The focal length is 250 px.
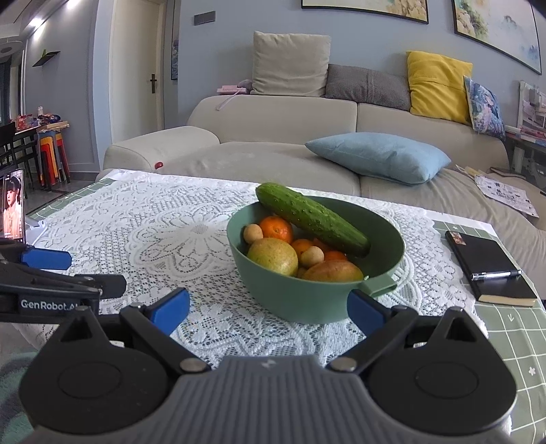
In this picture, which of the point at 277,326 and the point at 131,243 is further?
the point at 131,243

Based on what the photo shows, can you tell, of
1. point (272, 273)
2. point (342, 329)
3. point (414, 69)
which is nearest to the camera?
point (272, 273)

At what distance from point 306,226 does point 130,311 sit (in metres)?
0.247

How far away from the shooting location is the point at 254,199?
56.8 centimetres

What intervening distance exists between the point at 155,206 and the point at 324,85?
3.900ft

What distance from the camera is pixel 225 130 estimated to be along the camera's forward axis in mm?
1366

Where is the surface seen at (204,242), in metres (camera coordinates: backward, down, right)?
(-0.398, 0.019, -0.102)

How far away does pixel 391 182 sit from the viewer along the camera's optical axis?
722mm

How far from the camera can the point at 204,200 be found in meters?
0.555

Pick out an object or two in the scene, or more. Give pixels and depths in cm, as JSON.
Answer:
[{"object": "yellow-green pear", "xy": [273, 256], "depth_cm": 26.7}, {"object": "reddish-yellow fruit", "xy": [332, 271], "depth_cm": 24.6}, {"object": "black notebook", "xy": [488, 266], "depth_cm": 31.4}, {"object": "cucumber", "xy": [310, 213], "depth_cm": 30.3}, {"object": "green bowl", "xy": [307, 293], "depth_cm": 20.2}]

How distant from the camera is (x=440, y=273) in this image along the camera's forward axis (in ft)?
1.071

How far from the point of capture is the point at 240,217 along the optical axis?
311 mm

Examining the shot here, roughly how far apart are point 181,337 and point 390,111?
136.9 cm

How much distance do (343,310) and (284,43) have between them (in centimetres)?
147.0

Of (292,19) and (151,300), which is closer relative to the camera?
(151,300)

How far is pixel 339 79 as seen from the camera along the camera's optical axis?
119.4 cm

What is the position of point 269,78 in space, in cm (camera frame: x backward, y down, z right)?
(-127.9, -86.3, 0.2)

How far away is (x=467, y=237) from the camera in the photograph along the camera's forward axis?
0.402m
